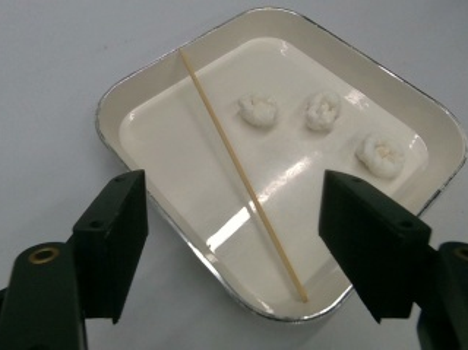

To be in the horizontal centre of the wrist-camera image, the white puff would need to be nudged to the left.
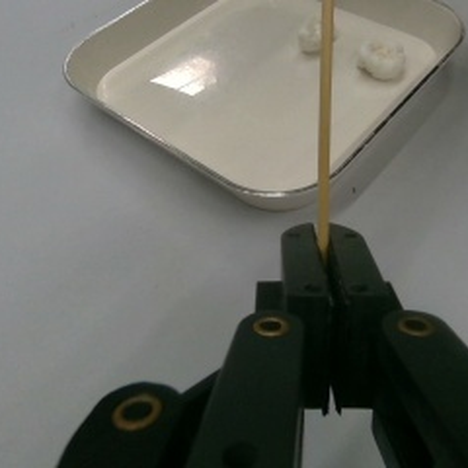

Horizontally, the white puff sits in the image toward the right.
